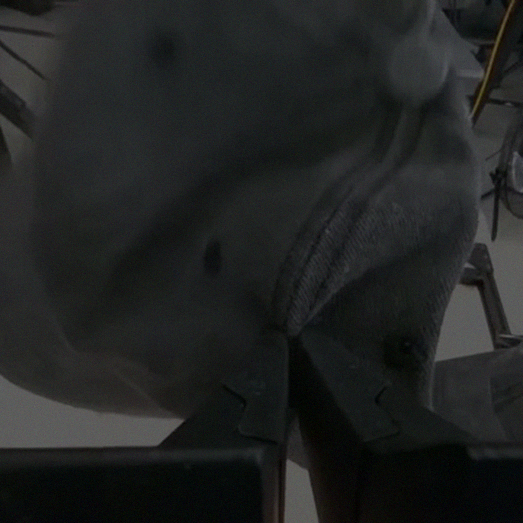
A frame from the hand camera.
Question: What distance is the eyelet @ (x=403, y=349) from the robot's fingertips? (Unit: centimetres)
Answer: 3.1

